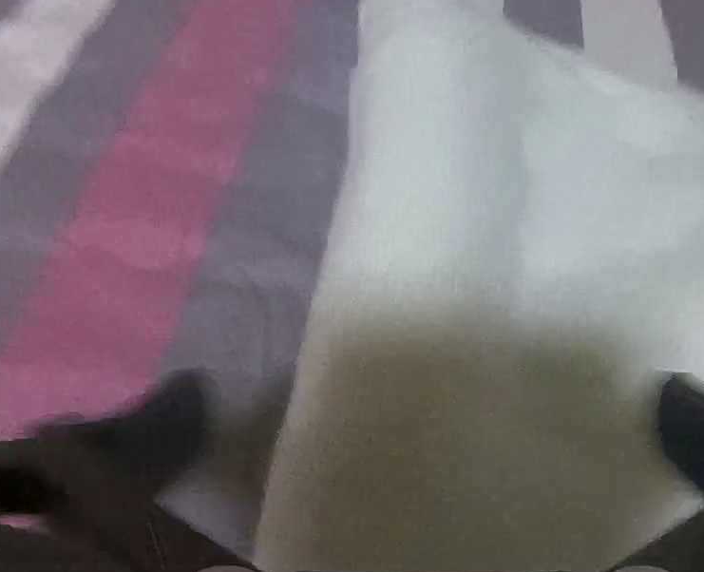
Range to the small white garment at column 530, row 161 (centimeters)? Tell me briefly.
The small white garment at column 530, row 161 appears at a camera distance of 25.0 cm.
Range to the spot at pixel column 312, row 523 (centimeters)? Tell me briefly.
The spot at pixel column 312, row 523 appears at a camera distance of 16.9 cm.
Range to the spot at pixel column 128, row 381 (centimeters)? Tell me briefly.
The spot at pixel column 128, row 381 appears at a camera distance of 22.2 cm.
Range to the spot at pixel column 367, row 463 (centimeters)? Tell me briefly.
The spot at pixel column 367, row 463 appears at a camera distance of 17.7 cm.
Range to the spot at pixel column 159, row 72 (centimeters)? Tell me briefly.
The spot at pixel column 159, row 72 appears at a camera distance of 30.8 cm.
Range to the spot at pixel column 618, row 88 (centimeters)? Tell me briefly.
The spot at pixel column 618, row 88 appears at a camera distance of 28.8 cm.
